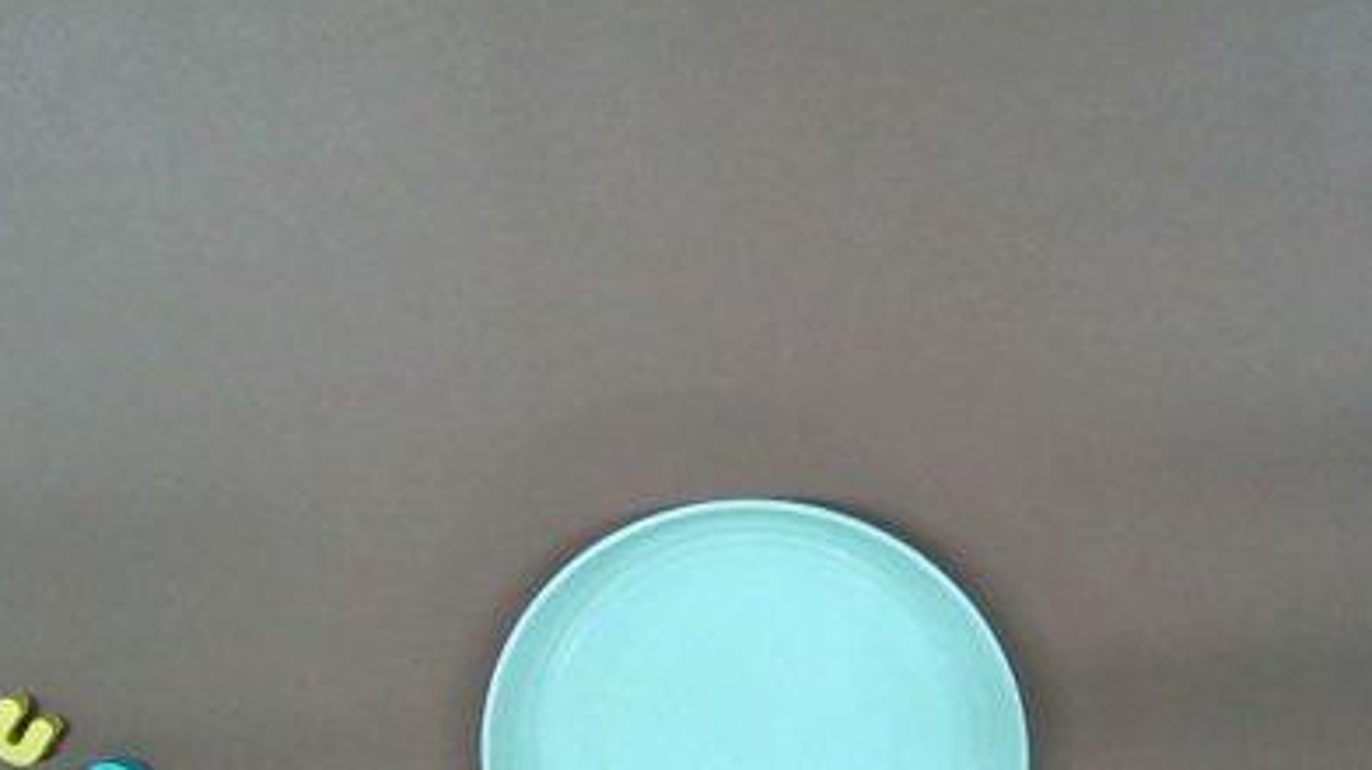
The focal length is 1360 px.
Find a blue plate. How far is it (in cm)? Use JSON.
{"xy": [757, 722], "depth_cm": 51.4}
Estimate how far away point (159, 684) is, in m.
0.523
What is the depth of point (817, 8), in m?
0.450
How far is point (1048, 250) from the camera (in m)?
0.467
